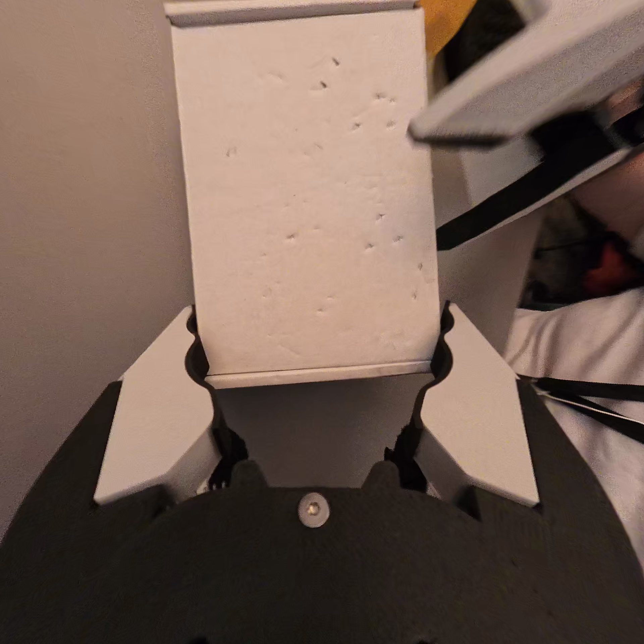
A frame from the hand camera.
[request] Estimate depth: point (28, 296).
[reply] I'd estimate 4.9 inches.
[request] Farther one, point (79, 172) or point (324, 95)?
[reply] The more distant is point (79, 172).
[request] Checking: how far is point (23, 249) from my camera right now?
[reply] 4.9 inches.
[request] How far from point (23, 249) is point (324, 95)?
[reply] They're about 6.0 inches apart.
